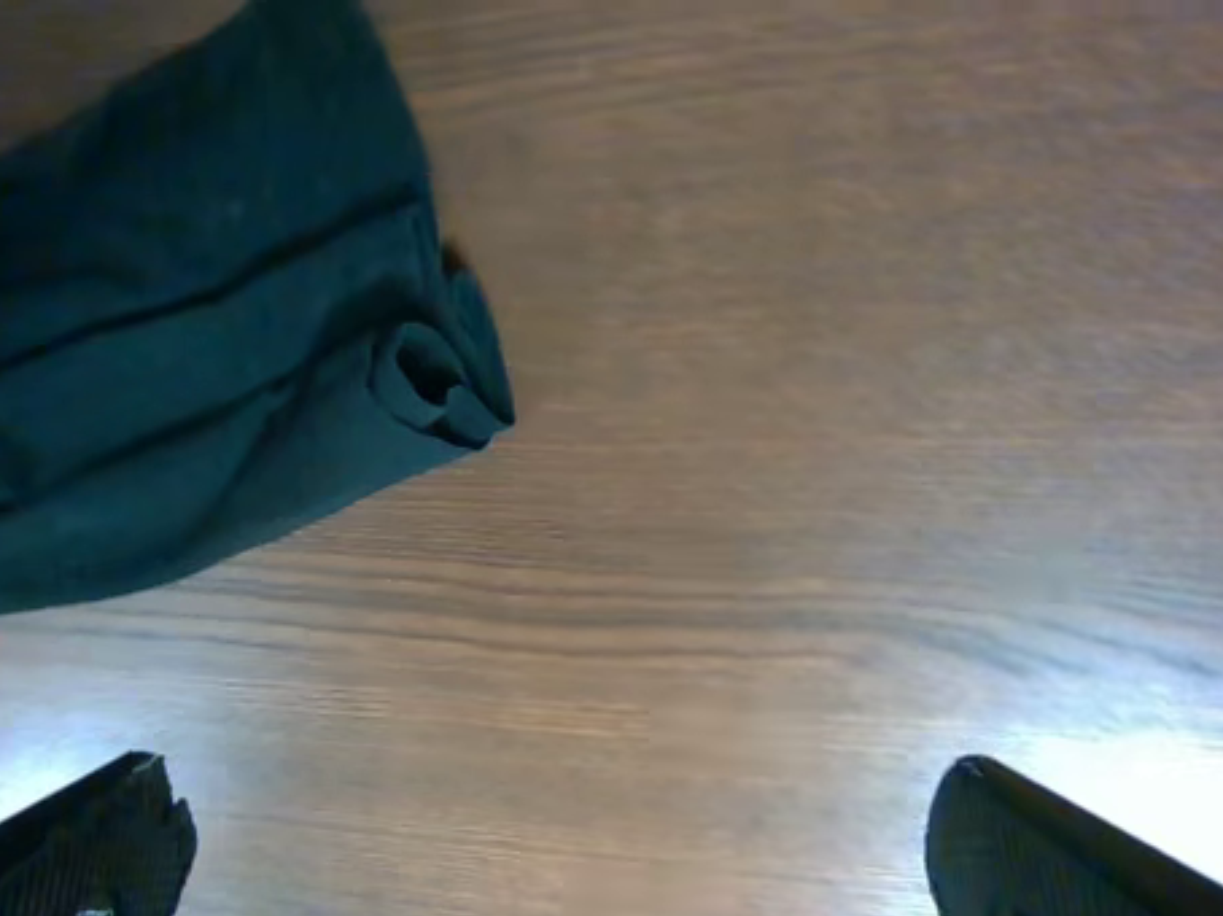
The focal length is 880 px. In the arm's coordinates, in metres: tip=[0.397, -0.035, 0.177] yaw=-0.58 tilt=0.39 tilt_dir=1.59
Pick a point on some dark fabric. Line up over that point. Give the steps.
Dark fabric: pixel (82, 354)
Going straight down, the gripper lands at: (694, 532)
Offset right in the picture ≈ -0.217 m
Offset up in the picture ≈ 0.057 m
Picture right, in the arm's axes = (cos(yaw), sin(yaw)) = (cos(-0.58), sin(-0.58)) = (0.836, -0.548)
Picture up, in the arm's axes = (-sin(yaw), cos(yaw)) = (0.548, 0.836)
Move = offset right * picture right + offset up * picture up = -0.217 * (0.836, -0.548) + 0.057 * (0.548, 0.836) = (-0.150, 0.167) m
New position = tip + move = (0.397, -0.035) + (-0.150, 0.167) = (0.247, 0.132) m
Distance to move = sqrt((-0.150)^2 + 0.167^2) = 0.224 m
Already lined up (within 0.02 m)? 0.224 >= 0.02, so no
